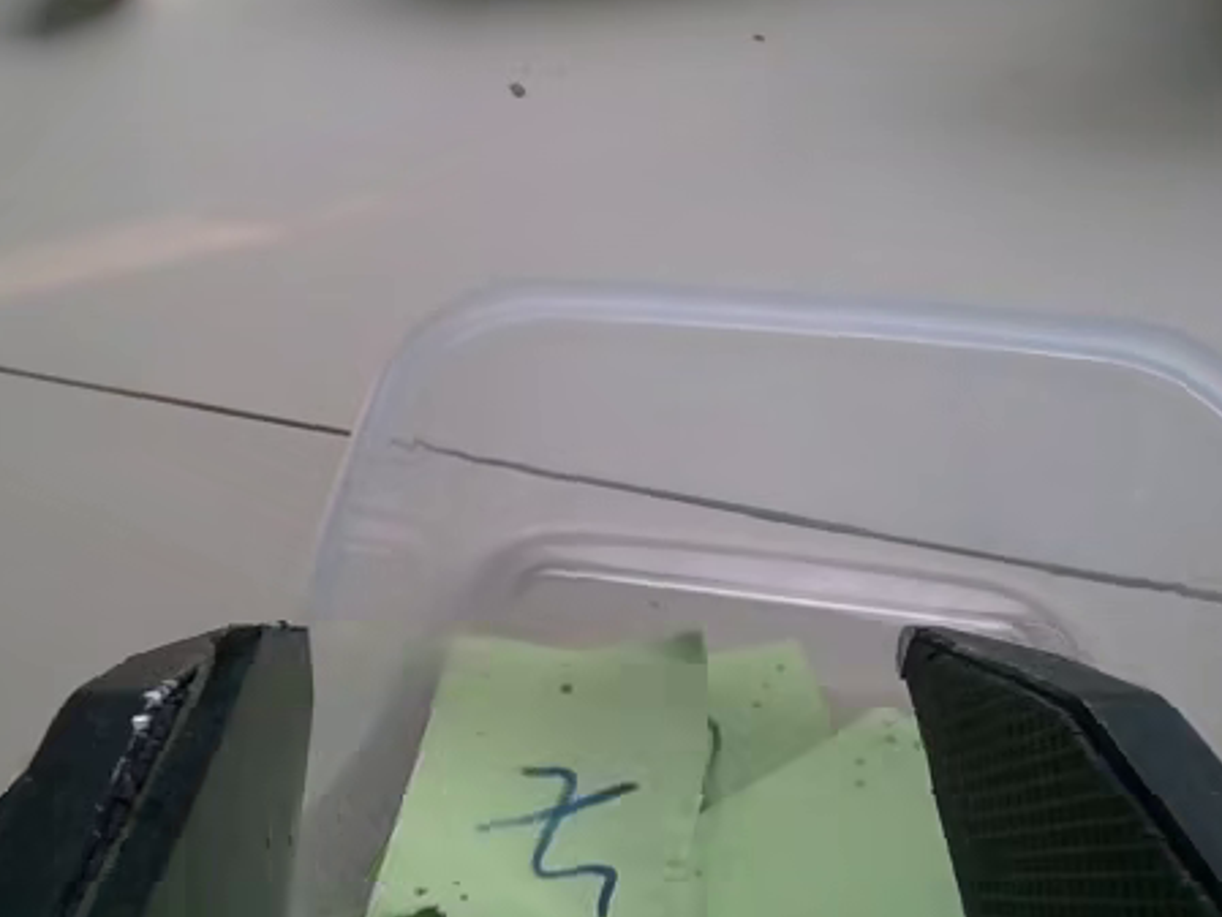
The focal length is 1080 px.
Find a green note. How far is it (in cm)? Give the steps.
Position in the image: (534, 882)
Endpoints: (405, 795), (691, 832)
Apparent size = √((691 − 405)² + (832 − 795)²) = 288 px
True size ≈ 4.3 cm
Depth = focal length × true size / apparent size = 1080 × 4.3 / 288 = 16.1 cm
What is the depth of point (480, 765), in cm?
16.8
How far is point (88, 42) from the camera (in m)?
0.387
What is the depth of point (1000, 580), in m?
0.205
